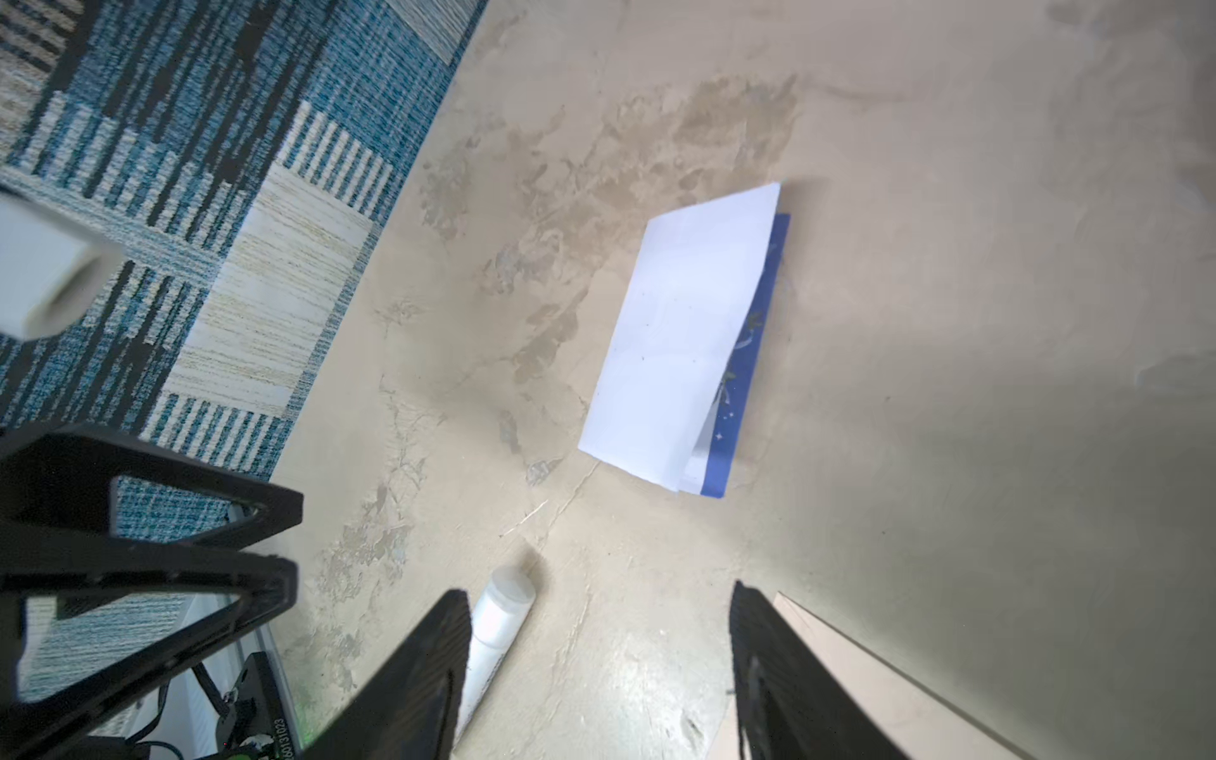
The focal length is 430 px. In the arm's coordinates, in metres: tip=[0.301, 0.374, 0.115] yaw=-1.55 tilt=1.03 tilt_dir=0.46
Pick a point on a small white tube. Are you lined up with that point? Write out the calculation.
Small white tube: at (508, 597)
Going straight down, the gripper lands at: (741, 600)
Offset right in the picture ≈ -0.110 m
Offset up in the picture ≈ 0.000 m
Picture right, in the arm's axes = (cos(yaw), sin(yaw)) = (cos(-1.55), sin(-1.55)) = (0.021, -1.000)
Picture up, in the arm's axes = (-sin(yaw), cos(yaw)) = (1.000, 0.021)
Move = offset right × picture right + offset up × picture up = -0.110 × (0.021, -1.000) + 0.000 × (1.000, 0.021) = (-0.002, 0.110) m
Goal = tip + move = (0.301, 0.374) + (-0.002, 0.110) = (0.299, 0.484) m
Length of the move = √((-0.002)² + 0.110²) = 0.110 m
Lined up (within 0.02 m)? 0.110 ≥ 0.02, so no
